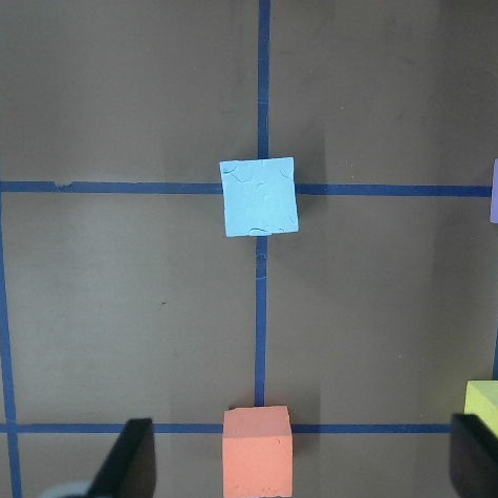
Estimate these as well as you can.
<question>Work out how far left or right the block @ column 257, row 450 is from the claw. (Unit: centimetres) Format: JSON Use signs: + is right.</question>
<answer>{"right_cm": -1.8}</answer>
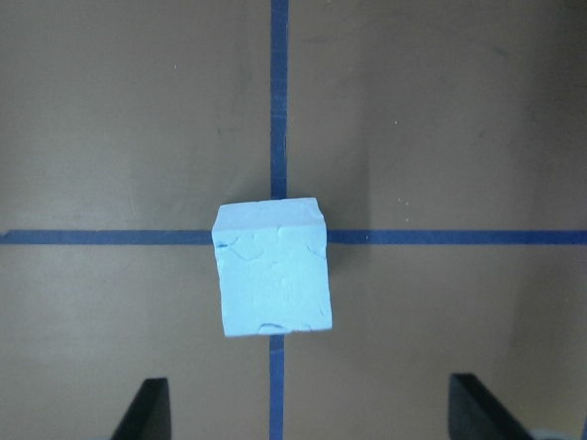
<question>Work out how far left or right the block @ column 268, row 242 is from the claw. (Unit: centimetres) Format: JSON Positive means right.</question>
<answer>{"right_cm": -1.4}</answer>
